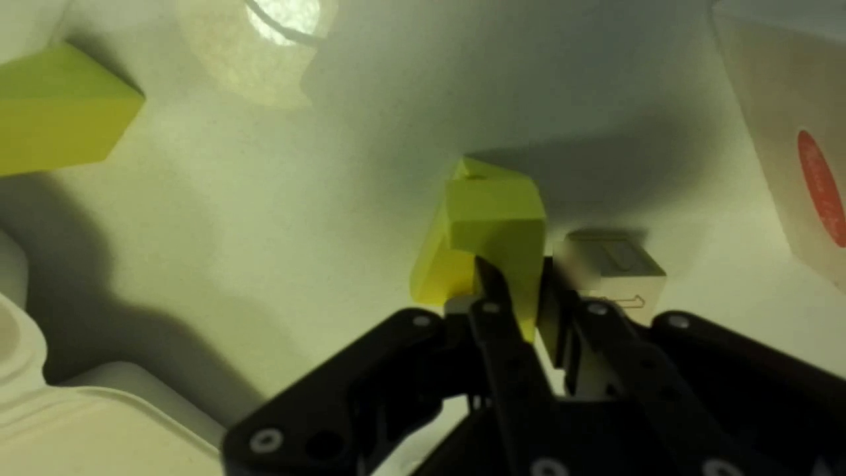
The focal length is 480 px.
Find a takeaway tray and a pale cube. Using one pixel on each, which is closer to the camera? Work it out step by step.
Takeaway tray: at (112, 436), depth ≈ 23.1 cm
Pale cube: at (631, 290), depth ≈ 18.4 cm
Compare the depths: 18.4 < 23.1
Answer: pale cube
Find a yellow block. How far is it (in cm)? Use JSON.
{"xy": [496, 221], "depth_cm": 14.8}
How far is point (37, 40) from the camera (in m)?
0.143
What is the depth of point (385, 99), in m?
0.164
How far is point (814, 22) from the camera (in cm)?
12.4
